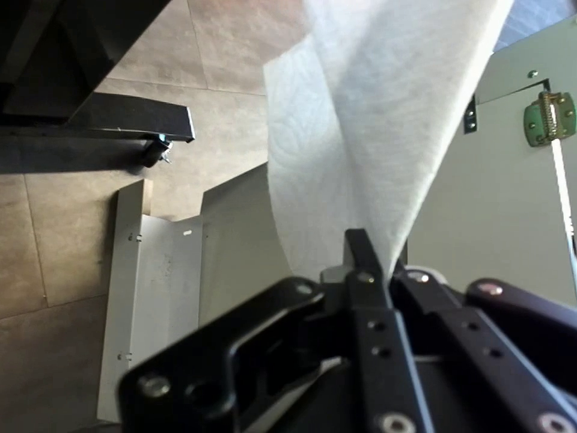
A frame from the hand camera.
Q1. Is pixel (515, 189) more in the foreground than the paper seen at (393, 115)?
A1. no

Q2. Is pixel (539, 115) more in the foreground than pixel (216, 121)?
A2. yes

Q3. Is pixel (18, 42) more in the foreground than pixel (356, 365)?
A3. no

